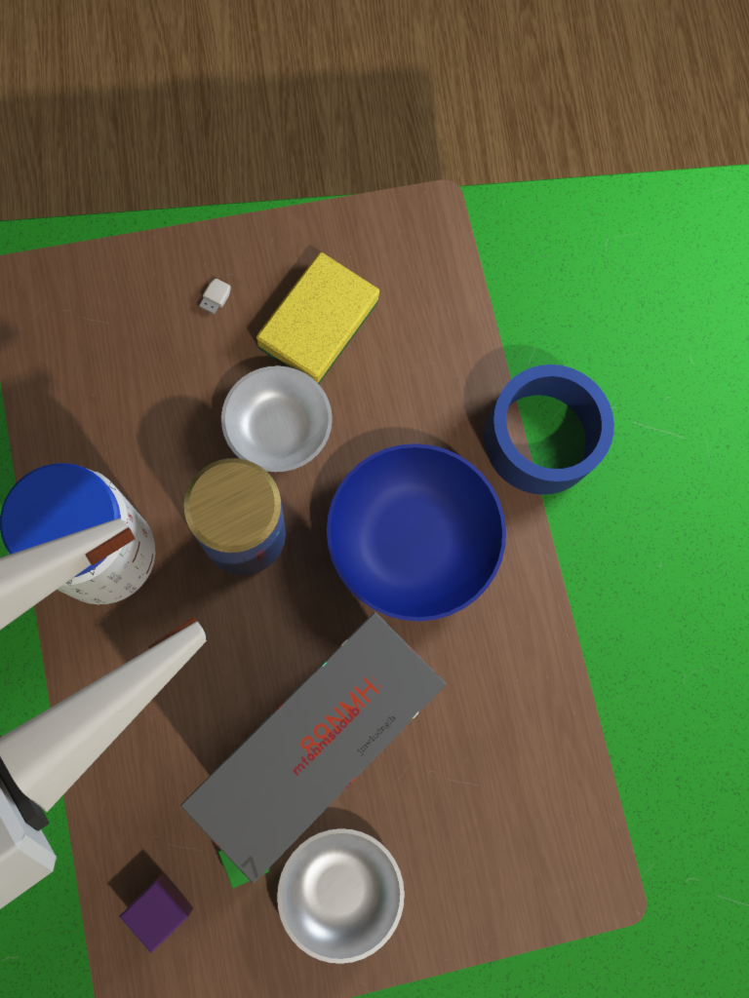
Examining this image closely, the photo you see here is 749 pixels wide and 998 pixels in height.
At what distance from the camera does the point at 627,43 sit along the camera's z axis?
1.98m

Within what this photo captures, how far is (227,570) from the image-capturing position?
0.77m

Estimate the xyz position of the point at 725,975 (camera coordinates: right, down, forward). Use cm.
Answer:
(26.4, 35.9, 74.3)

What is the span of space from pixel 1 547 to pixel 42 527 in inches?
6.34

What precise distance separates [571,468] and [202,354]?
0.32 metres

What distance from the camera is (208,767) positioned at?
75.2cm

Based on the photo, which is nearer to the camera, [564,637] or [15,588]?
[15,588]

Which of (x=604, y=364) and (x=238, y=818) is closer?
(x=238, y=818)

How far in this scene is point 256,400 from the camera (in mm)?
809

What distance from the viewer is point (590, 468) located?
77.0 centimetres

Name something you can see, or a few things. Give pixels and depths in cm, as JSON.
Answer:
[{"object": "cube", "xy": [156, 913], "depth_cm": 69.6}, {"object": "bowl", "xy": [416, 532], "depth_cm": 79.6}]

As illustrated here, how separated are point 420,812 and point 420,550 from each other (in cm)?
20.2

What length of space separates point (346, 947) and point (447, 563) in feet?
0.97

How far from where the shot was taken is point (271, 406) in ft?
2.66

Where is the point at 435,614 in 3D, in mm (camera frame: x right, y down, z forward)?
(47, 88, 754)

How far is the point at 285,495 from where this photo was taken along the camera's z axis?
800 millimetres

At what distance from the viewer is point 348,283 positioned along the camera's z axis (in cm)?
81.5

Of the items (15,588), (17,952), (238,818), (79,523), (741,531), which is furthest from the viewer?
(741,531)
